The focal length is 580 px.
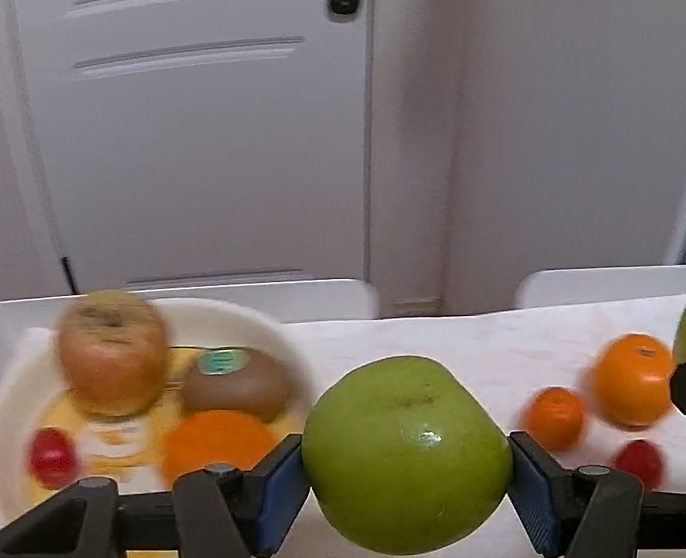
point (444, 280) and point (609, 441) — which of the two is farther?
point (444, 280)

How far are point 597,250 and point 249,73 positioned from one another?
808 mm

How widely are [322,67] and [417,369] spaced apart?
1.099 meters

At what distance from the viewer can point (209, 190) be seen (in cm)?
127.4

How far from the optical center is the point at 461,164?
1212 millimetres

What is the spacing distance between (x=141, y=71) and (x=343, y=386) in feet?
3.791

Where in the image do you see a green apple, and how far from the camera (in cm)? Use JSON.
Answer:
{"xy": [408, 454], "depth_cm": 11.6}

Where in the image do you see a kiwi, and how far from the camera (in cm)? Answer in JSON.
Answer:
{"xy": [236, 385], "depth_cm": 29.5}

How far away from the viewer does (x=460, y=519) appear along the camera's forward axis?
117 millimetres

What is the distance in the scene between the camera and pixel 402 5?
1.062 m

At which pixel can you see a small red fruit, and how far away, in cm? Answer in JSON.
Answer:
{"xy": [52, 454], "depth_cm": 26.5}

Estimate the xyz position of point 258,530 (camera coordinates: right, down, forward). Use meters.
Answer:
(-0.017, 0.047, 0.100)

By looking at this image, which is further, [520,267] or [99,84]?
[99,84]

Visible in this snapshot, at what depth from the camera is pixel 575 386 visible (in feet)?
1.118

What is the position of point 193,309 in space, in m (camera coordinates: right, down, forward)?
(-0.097, 0.019, 0.362)

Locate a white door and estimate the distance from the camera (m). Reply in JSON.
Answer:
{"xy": [186, 12], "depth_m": 1.044}

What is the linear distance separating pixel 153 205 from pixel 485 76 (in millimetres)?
784

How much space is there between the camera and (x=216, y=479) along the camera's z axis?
101mm

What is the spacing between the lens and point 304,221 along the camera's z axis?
52.66 inches

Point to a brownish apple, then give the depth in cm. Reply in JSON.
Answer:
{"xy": [113, 350], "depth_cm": 28.5}

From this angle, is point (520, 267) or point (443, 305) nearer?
point (520, 267)

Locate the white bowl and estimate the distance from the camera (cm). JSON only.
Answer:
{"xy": [2, 399], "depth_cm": 29.0}

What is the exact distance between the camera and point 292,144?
1.225 meters
